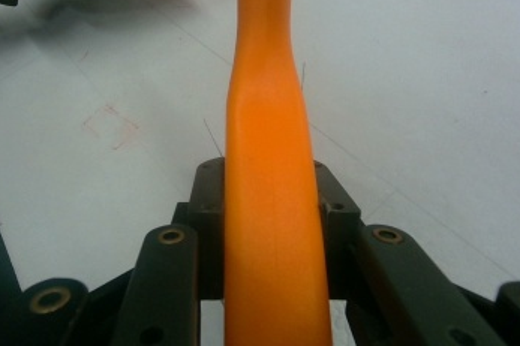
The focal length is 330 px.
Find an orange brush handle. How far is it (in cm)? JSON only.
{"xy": [276, 283], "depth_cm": 6.9}
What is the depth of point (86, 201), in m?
0.21
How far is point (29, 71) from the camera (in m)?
0.30
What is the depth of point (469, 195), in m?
0.17
